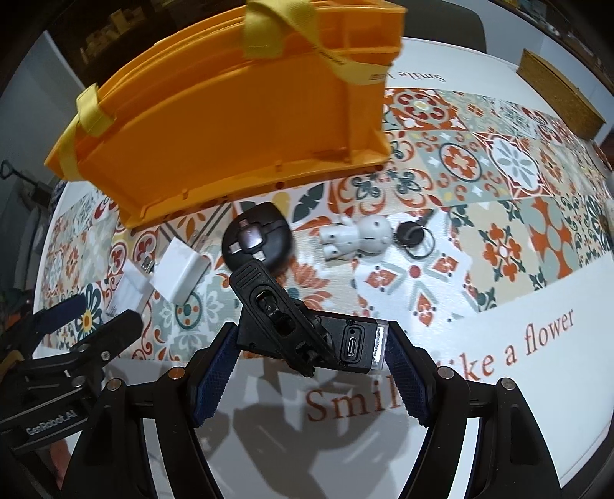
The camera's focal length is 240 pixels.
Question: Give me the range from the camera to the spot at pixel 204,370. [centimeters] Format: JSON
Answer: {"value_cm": 7.2}

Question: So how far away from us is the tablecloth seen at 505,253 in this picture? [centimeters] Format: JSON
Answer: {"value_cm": 15.4}

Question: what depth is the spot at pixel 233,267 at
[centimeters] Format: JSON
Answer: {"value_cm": 15.9}

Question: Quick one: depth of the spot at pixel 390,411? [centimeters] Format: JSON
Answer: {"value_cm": 13.4}

